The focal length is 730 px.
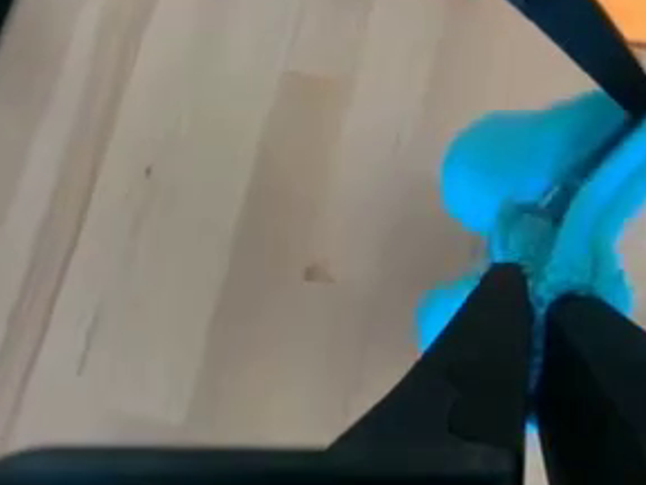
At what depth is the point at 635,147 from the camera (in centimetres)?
12.0

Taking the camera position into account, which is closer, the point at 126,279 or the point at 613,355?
the point at 613,355

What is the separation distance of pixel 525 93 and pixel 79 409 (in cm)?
33.0

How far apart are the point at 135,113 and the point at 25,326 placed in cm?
14.4

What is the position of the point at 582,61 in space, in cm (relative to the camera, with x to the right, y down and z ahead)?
(4.8, -3.3, 12.8)

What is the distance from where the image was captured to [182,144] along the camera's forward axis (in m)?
0.477

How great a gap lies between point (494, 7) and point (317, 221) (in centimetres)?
18.4

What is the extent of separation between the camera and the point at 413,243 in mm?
446

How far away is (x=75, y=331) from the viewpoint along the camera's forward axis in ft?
1.522

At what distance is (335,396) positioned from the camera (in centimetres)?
43.6

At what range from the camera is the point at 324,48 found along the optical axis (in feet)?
1.561

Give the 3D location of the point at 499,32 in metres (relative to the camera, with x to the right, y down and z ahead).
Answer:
(0.116, -0.139, 0.462)

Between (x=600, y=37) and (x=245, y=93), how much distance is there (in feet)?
1.217

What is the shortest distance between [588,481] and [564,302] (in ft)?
0.091

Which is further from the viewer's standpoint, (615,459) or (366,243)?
(366,243)

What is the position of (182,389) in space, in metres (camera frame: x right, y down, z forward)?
(-0.079, 0.084, 0.449)

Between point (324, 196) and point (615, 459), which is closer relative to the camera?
point (615, 459)

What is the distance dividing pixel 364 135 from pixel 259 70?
0.082 m

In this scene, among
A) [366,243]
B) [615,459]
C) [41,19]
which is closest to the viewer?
[615,459]

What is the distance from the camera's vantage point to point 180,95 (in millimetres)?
483

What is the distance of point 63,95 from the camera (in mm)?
493

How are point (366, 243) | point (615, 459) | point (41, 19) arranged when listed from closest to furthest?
point (615, 459) → point (366, 243) → point (41, 19)

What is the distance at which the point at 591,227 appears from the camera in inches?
4.33
